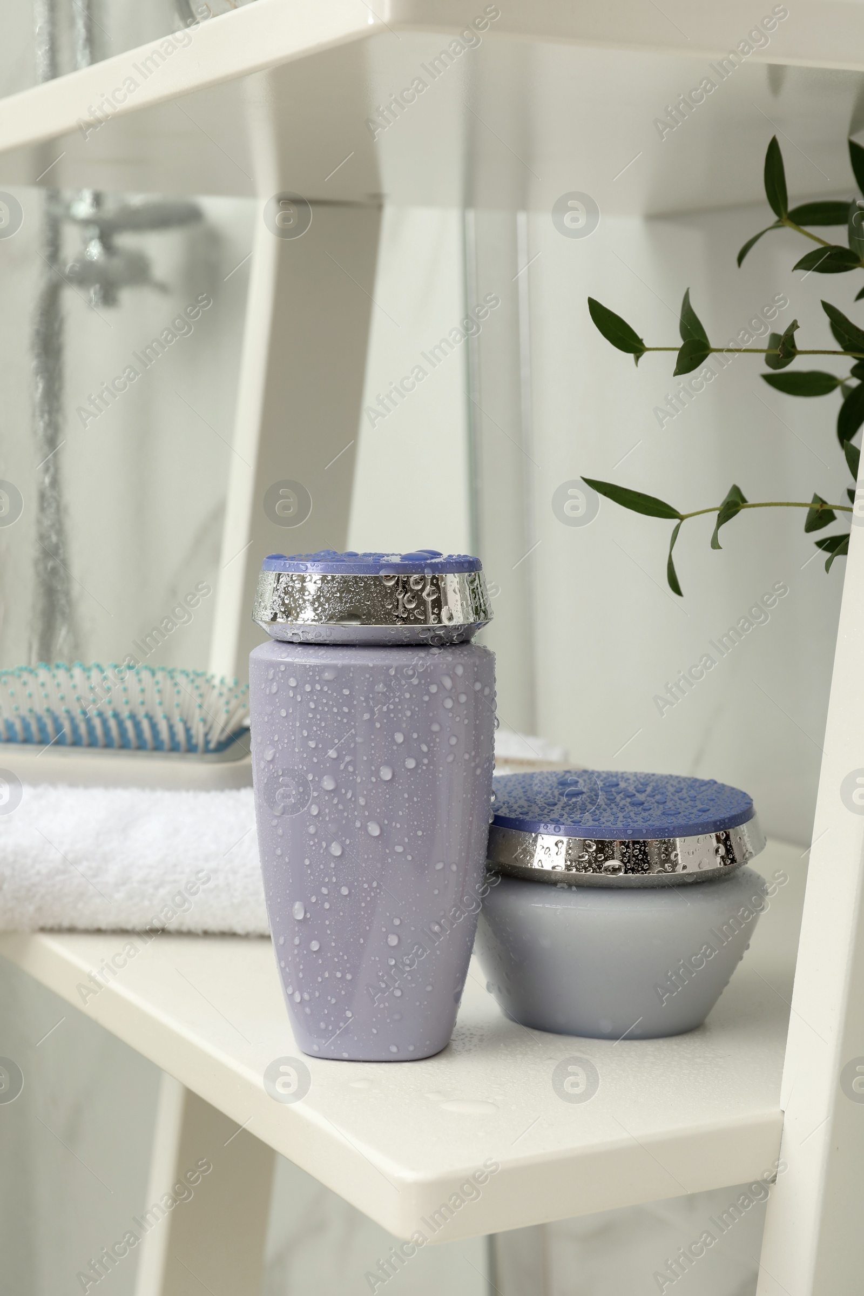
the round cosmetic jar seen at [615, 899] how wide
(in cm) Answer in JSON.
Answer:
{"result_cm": 11}
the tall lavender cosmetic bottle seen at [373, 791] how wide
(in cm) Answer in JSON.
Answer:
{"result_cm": 8}
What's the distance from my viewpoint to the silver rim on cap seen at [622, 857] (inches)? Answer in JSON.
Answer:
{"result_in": 27}
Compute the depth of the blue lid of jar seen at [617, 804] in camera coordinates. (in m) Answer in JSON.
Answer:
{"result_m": 0.73}
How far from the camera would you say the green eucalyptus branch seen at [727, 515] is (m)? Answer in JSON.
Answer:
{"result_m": 0.77}
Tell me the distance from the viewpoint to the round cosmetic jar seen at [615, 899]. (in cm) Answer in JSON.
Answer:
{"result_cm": 69}
